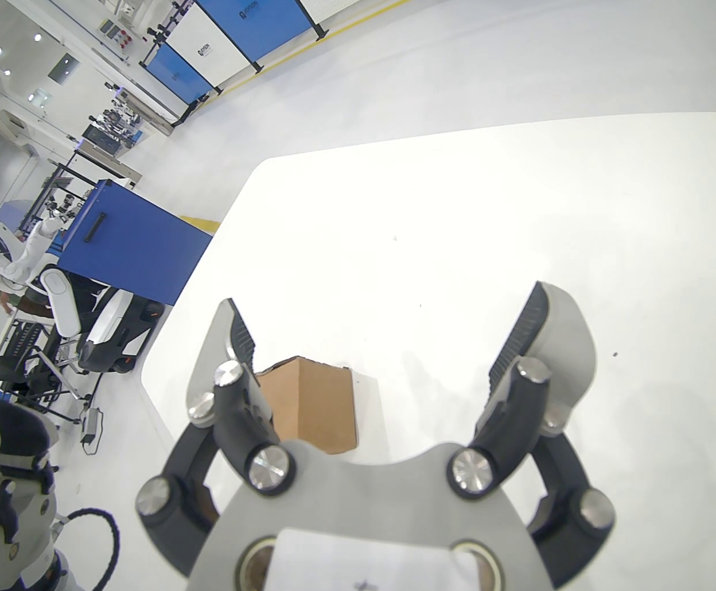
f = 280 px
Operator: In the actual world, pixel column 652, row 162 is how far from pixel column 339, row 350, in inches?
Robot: 14.5
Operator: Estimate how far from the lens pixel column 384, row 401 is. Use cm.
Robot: 28.9
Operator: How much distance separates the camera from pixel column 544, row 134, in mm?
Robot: 298
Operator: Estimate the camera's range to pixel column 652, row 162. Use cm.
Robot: 22.9
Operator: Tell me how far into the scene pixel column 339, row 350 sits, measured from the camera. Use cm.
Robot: 34.4
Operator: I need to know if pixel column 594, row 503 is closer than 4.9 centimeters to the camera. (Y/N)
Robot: N.
